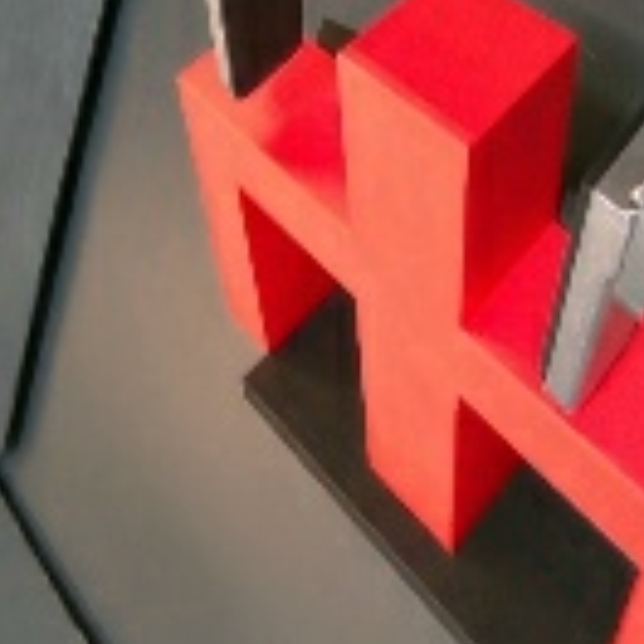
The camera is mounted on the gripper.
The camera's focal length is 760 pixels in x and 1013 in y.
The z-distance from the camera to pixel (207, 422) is 0.30 meters.
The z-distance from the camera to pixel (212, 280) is 0.29 meters.
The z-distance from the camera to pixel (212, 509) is 0.30 meters.
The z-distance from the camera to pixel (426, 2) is 0.14 meters.
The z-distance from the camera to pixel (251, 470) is 0.28 meters.
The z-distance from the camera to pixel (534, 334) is 0.14 meters.
